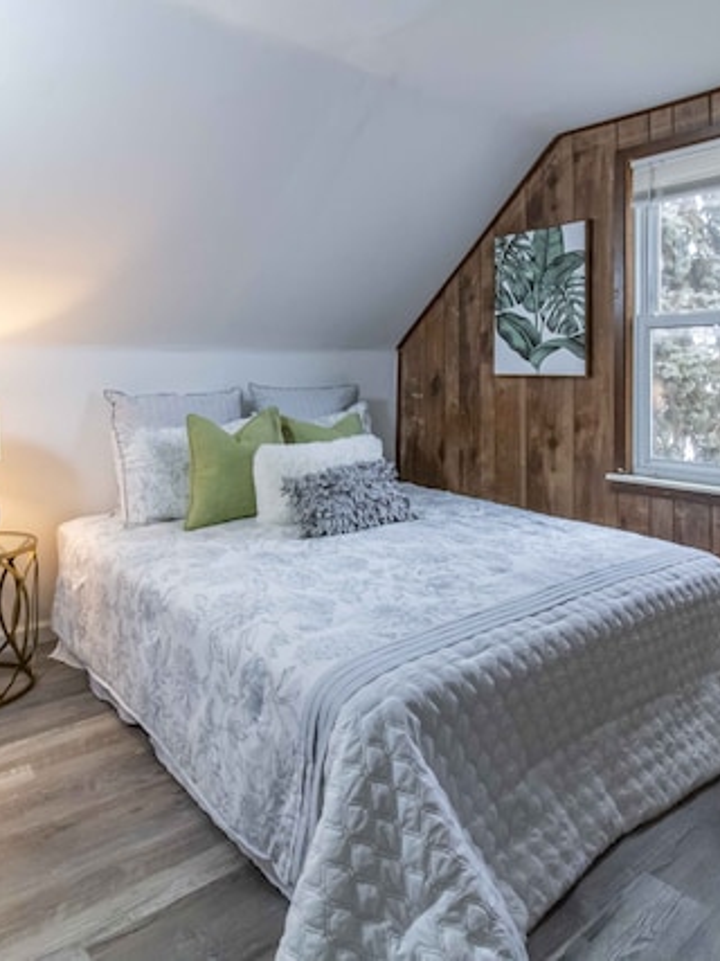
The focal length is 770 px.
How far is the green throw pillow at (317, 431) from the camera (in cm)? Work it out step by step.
Edge pixels: (281, 430), (364, 428)
True size ≈ 34.1 cm
Size in pixels = √((364 − 281)² + (430 − 428)²) = 83 px
Depth = focal length × true size / size in pixels = 770 × 34.1 / 83 = 316.3 cm
